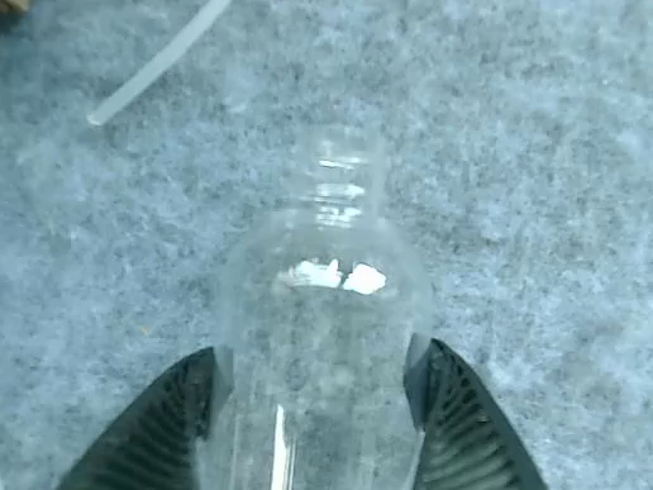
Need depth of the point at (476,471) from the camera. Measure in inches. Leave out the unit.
3.5
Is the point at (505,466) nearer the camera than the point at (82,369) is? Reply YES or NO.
YES
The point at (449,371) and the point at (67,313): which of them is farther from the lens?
point at (67,313)
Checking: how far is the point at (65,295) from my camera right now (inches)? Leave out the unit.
5.5
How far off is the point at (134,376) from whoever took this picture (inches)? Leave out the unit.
5.6
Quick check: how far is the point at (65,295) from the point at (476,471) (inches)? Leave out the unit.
4.1
